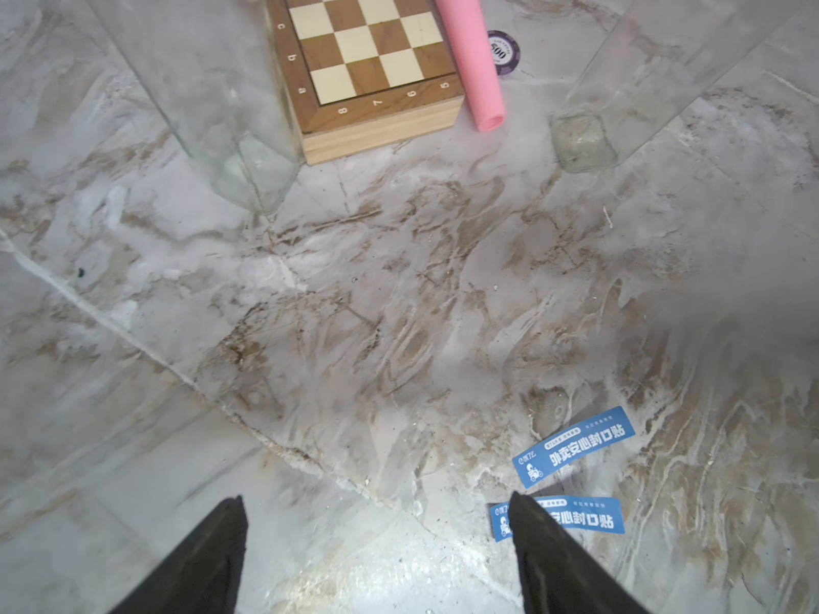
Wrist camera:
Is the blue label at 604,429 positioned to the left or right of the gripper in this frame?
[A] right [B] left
A

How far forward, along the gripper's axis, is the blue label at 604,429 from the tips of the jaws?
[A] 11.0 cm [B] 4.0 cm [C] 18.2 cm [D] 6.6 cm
A

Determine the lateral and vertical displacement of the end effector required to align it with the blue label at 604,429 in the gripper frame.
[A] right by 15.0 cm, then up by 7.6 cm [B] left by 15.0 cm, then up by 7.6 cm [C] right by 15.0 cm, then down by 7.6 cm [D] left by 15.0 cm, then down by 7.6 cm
C

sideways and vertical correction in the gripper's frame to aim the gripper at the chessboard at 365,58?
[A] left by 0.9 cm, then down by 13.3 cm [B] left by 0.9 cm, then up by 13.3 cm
B

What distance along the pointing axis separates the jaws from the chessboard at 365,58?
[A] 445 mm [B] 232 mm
B

